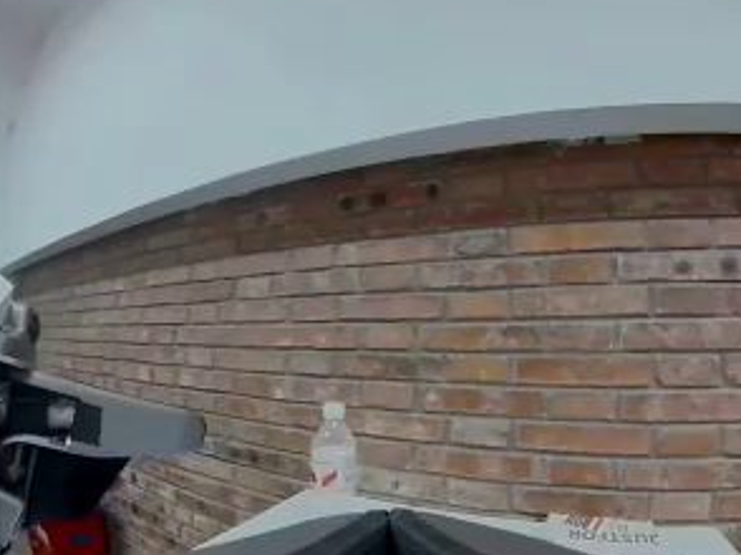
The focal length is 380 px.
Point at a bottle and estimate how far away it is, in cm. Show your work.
Position in the image: (331, 447)
Endpoints: (333, 402), (333, 490)
Size in pixels = 490 - 402 = 88 px
Physical size ≈ 13.2 cm
Distance = focal length × physical size / size in pixels = 380 × 13.2 / 88 = 57.0 cm
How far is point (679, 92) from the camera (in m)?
0.441
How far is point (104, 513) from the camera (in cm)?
117.2
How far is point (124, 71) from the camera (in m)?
1.031
